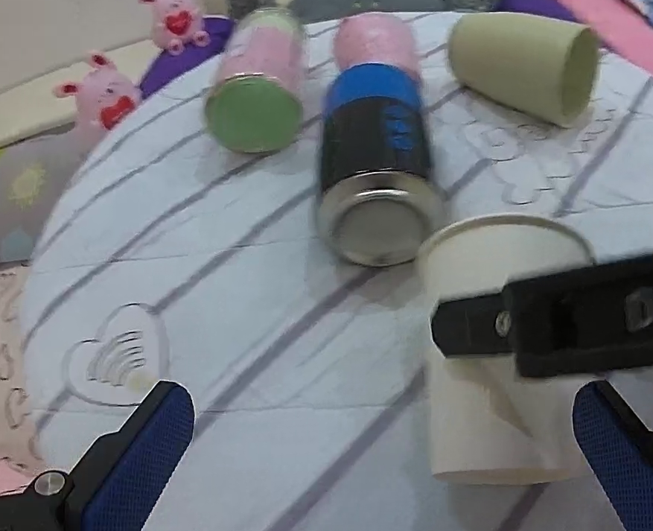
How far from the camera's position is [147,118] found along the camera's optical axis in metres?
0.38

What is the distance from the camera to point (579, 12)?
0.79 metres

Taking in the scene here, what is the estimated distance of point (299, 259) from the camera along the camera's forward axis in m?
0.24

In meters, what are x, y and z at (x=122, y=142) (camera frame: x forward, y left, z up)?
(0.357, 0.178, 0.103)

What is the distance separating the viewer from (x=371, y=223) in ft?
0.69

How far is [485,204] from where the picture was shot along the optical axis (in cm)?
25.1

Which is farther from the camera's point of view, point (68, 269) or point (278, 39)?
point (278, 39)

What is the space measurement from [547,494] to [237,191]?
0.794 ft

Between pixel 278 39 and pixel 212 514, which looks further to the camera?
pixel 278 39

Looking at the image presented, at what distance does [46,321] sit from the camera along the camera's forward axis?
24.3 centimetres

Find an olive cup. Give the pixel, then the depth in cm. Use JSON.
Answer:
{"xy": [529, 65], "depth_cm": 26.2}

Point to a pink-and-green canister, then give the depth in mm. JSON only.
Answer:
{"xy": [260, 87], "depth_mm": 272}

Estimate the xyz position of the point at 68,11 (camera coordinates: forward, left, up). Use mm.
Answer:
(1114, 839, 777)

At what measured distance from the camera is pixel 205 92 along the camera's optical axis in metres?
0.39

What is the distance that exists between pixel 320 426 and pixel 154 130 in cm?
28.9

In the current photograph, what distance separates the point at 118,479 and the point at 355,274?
0.17 m

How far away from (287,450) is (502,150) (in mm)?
225

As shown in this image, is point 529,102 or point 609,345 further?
point 529,102

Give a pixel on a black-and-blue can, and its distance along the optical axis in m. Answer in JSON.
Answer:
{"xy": [376, 165], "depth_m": 0.197}

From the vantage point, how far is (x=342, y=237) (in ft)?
0.71
